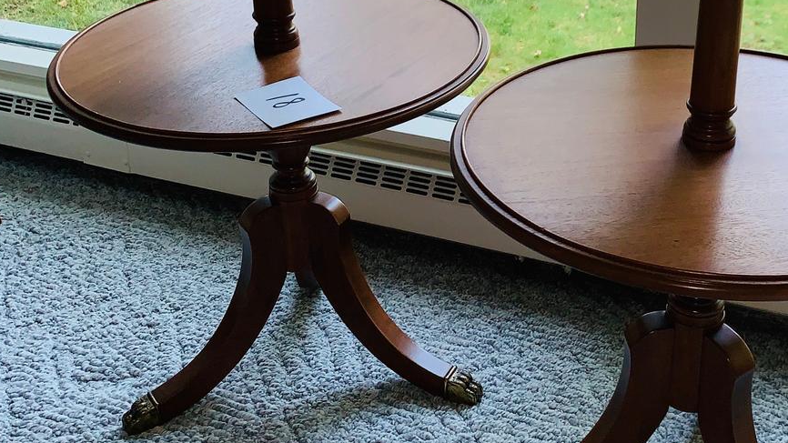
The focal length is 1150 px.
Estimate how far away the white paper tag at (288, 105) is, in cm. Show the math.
Edges: (236, 98), (340, 111)
Real size ≈ 13.6 cm
Size in the image = √((340 − 236)² + (111 − 98)²) = 105 px
Distance from the camera = focal length × real size ÷ size in the image = 1150 × 13.6 ÷ 105 = 149.0 cm
